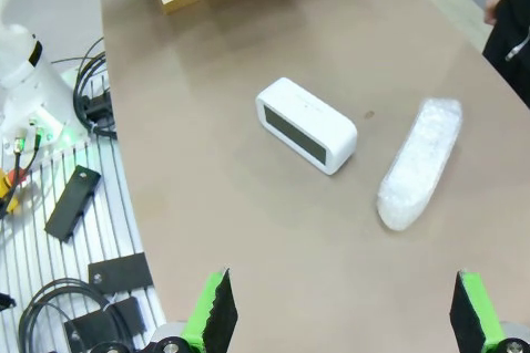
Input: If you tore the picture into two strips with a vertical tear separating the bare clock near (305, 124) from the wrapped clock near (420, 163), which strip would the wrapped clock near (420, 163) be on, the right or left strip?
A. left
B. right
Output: B.
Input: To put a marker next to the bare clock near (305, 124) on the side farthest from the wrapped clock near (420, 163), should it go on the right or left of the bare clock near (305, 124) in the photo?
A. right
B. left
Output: B.
